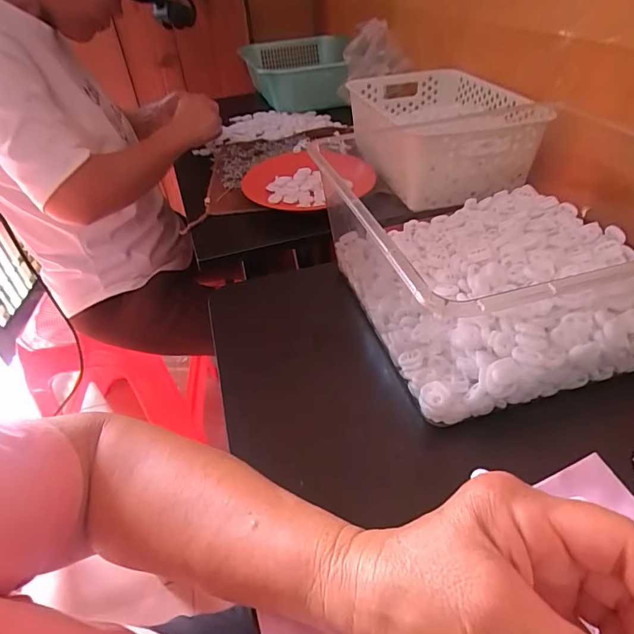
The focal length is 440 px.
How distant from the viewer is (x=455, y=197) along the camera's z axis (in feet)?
2.00

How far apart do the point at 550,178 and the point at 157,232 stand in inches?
25.82

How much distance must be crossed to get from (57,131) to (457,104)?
63.7cm

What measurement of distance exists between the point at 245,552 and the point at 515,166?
58.5 cm

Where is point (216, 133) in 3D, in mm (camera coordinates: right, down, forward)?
(-176, -321, 770)

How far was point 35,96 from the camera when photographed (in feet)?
1.78

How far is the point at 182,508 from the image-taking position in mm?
254

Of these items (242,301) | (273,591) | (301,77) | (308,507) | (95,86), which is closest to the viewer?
(273,591)

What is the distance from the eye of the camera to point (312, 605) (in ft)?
0.67

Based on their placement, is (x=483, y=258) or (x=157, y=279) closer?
(x=483, y=258)

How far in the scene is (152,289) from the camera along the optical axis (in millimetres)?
818

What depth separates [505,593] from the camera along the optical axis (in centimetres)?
15.9

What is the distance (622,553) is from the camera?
0.16 metres

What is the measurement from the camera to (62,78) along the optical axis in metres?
0.62

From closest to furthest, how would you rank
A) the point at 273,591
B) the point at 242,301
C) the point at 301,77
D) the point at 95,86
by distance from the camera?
the point at 273,591, the point at 242,301, the point at 95,86, the point at 301,77

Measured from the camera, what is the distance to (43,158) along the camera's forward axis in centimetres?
55.7

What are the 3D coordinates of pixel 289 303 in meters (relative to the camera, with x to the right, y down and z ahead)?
(-0.031, -0.015, 0.502)

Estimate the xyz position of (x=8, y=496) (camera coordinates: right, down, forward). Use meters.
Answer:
(-0.165, 0.096, 0.235)

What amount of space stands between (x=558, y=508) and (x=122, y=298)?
2.575 ft

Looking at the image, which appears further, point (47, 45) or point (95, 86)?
point (95, 86)

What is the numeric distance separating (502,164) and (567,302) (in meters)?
0.32

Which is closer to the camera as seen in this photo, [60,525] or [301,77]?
[60,525]

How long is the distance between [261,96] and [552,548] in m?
1.06
